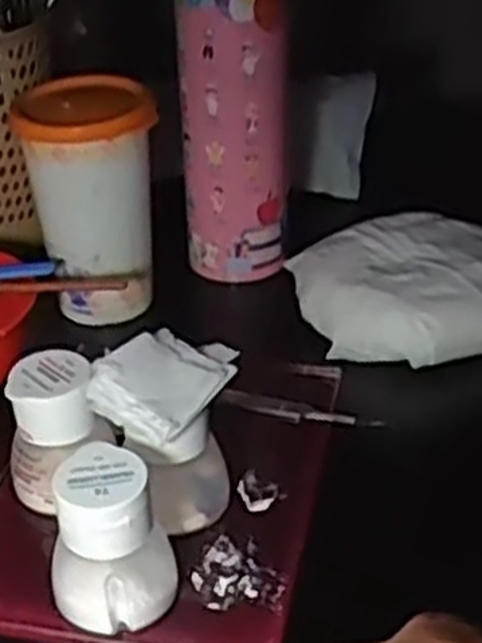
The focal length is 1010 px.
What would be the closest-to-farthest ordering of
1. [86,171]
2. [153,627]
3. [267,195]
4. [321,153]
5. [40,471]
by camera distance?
[153,627], [40,471], [86,171], [267,195], [321,153]

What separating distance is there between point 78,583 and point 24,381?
9.1 centimetres

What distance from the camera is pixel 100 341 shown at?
60.4 cm

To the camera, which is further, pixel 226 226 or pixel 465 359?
pixel 226 226

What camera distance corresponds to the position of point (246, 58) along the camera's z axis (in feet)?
1.826

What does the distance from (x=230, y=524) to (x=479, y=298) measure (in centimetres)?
19.2

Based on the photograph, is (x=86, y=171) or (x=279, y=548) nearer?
(x=279, y=548)

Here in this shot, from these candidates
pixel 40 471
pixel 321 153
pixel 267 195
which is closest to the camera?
pixel 40 471

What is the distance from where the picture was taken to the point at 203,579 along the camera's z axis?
41.3 centimetres

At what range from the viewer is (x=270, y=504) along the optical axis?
0.449m

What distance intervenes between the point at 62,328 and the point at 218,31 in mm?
190

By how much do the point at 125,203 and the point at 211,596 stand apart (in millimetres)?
237

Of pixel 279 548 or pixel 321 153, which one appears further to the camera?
pixel 321 153

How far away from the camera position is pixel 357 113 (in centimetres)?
72.7

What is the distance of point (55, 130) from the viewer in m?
0.527

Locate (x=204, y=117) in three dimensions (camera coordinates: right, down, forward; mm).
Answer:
(-21, -113, 579)

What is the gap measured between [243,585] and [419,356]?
0.597ft

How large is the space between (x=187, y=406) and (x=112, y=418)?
1.31 inches

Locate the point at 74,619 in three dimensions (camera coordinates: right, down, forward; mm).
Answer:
(-66, 118, 389)

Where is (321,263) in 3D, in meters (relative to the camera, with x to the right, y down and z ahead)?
(0.045, -0.032, 0.575)

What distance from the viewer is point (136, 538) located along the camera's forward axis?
0.374 m

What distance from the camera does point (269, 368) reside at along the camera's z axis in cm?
54.0

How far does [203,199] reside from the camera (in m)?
0.612
